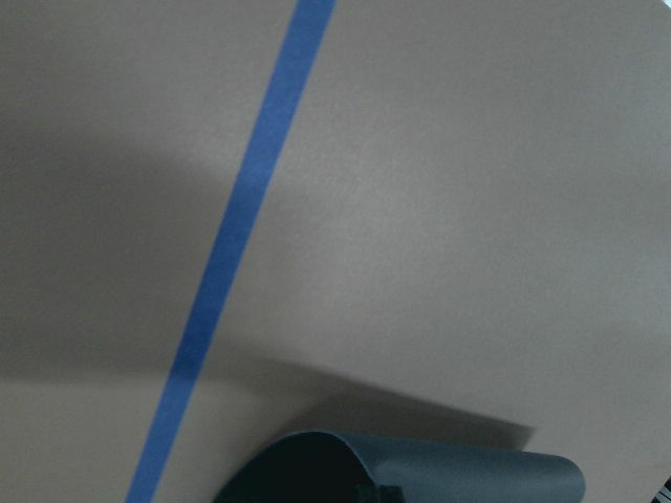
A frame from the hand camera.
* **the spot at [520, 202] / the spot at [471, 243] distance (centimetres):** 2.8
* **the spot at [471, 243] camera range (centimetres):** 20.7
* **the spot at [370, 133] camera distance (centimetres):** 16.7
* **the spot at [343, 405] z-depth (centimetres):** 21.9
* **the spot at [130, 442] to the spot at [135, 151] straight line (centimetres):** 11.2
